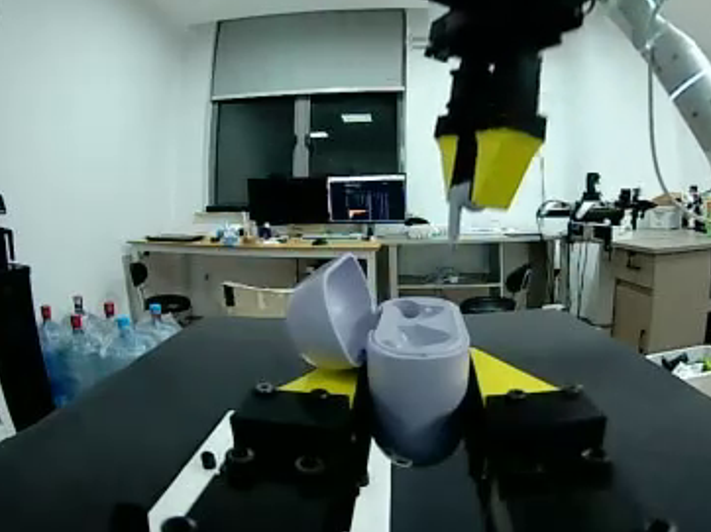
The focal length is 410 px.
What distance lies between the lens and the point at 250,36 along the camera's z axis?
9.624 ft

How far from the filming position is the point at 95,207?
2.120 m

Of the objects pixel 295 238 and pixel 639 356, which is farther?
pixel 295 238

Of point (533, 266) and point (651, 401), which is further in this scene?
point (533, 266)

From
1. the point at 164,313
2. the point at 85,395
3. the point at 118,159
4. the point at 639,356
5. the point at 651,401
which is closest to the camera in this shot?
the point at 651,401

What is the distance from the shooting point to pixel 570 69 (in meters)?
2.583

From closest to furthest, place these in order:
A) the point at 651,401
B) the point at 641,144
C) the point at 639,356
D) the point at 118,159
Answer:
the point at 651,401, the point at 639,356, the point at 118,159, the point at 641,144

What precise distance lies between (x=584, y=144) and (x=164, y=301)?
10.047ft

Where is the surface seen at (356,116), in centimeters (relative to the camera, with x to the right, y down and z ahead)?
(-0.8, -112.6, 300.0)

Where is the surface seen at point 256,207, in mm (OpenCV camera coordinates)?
(-693, -390, 2801)

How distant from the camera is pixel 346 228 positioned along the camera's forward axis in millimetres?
2744

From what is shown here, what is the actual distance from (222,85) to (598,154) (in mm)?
3022

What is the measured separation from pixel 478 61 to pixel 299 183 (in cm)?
265.2

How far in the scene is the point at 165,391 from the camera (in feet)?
1.404

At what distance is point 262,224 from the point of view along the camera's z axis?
275.2cm

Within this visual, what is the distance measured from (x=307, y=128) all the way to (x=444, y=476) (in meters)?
3.065

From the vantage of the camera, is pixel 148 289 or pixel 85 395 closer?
pixel 85 395

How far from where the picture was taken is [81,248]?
2016 millimetres

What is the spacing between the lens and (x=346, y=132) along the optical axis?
3.028m

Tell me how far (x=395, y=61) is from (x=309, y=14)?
83.3 cm

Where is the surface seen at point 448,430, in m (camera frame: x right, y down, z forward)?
(0.022, 0.043, 0.099)

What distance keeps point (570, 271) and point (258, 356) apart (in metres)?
2.364

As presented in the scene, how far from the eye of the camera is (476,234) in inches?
95.95
